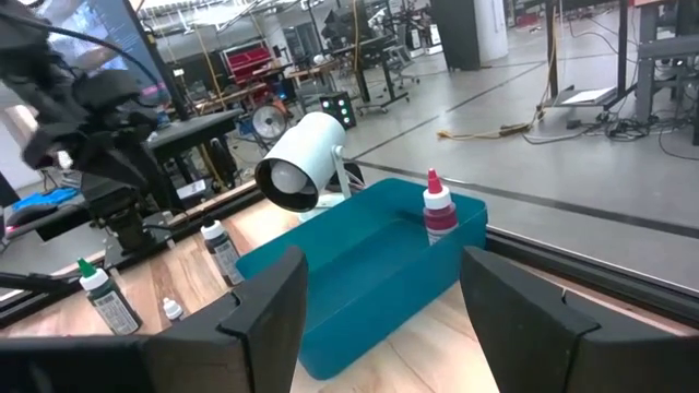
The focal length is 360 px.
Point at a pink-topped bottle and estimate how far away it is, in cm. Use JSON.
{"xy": [440, 207], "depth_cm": 37.2}
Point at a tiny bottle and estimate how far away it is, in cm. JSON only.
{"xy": [105, 296], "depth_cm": 44.6}
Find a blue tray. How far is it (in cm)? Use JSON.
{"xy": [375, 258], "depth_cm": 47.2}
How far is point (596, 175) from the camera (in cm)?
213.7
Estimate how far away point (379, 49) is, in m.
4.575
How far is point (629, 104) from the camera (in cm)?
285.5
